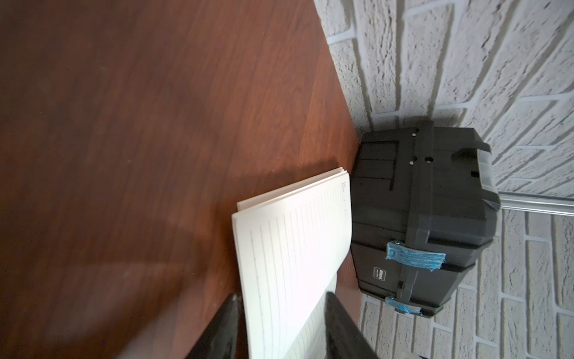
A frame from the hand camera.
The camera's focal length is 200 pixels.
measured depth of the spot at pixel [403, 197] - 0.28 m
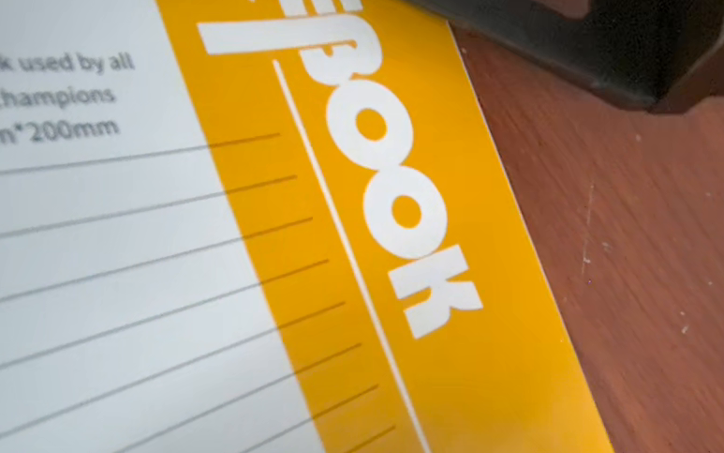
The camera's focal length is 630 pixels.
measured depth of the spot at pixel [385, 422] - 0.12 m
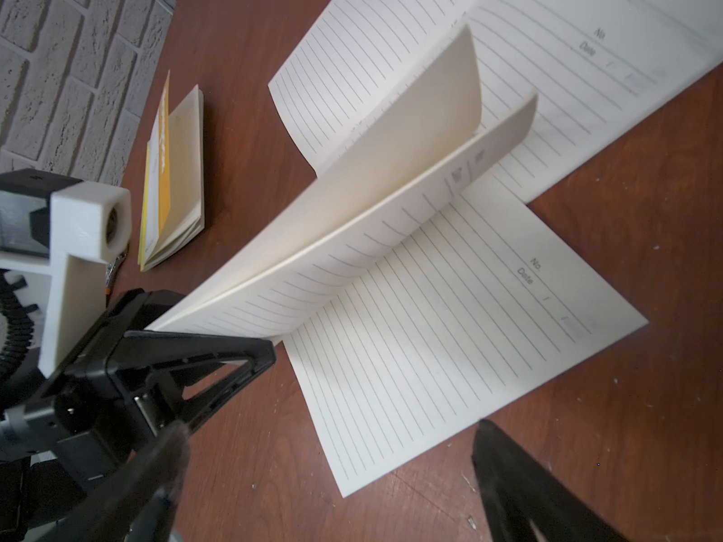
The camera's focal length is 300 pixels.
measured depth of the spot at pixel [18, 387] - 0.14 m
